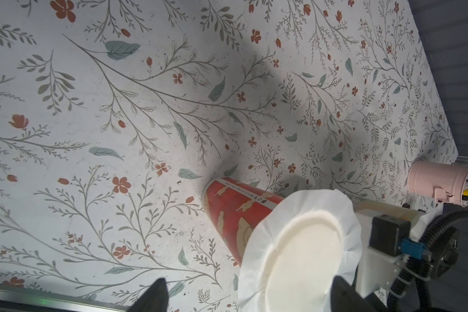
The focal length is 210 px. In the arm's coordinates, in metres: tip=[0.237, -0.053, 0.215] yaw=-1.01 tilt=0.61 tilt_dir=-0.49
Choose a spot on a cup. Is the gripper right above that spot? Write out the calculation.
Cup: at (234, 215)
Spot straight below the gripper: (164, 185)
Gap right in the picture ≈ 0.044 m
Gap up in the picture ≈ -0.010 m
Picture right, in the arm's axes = (cos(yaw), sin(yaw)) = (cos(-1.01), sin(-1.01)) = (0.532, -0.847)
Picture up, in the arm's axes = (-sin(yaw), cos(yaw)) = (0.847, 0.532)
Move = gap right × picture right + gap up × picture up = 0.044 × (0.532, -0.847) + (-0.010) × (0.847, 0.532) = (0.015, -0.043) m
New position = tip + move = (0.237, -0.053) + (0.015, -0.043) = (0.252, -0.096) m
Length of the move = √(0.015² + (-0.043)²) = 0.046 m
Lined up (within 0.02 m)? 0.046 ≥ 0.02, so no
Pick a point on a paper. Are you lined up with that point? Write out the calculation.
Paper: at (300, 267)
Spot straight below the gripper: (164, 185)
Gap right in the picture ≈ 0.059 m
Gap up in the picture ≈ -0.025 m
Picture right, in the arm's axes = (cos(yaw), sin(yaw)) = (cos(-1.01), sin(-1.01)) = (0.532, -0.847)
Picture up, in the arm's axes = (-sin(yaw), cos(yaw)) = (0.847, 0.532)
Move = gap right × picture right + gap up × picture up = 0.059 × (0.532, -0.847) + (-0.025) × (0.847, 0.532) = (0.010, -0.063) m
New position = tip + move = (0.237, -0.053) + (0.010, -0.063) = (0.247, -0.116) m
Length of the move = √(0.010² + (-0.063)²) = 0.064 m
Lined up (within 0.02 m)? 0.064 ≥ 0.02, so no
